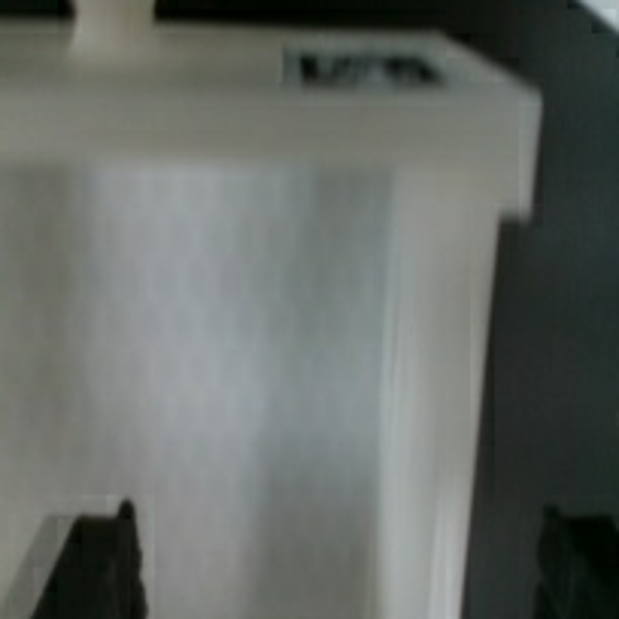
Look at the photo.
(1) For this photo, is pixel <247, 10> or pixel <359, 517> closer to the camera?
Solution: pixel <247, 10>
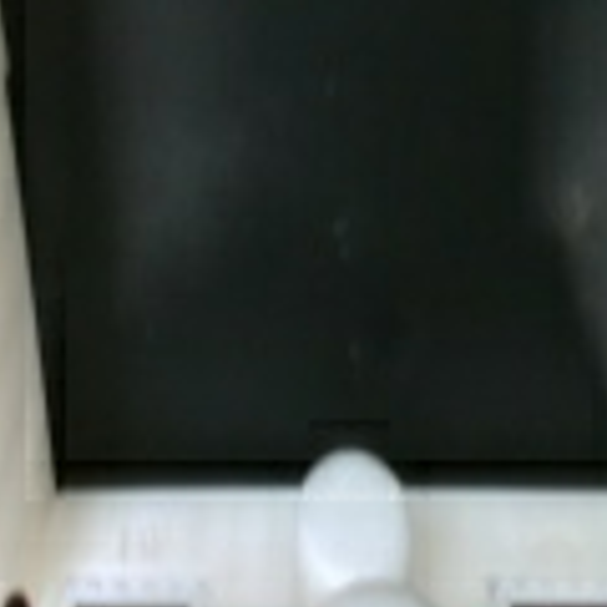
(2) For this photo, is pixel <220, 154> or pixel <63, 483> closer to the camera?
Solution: pixel <220, 154>
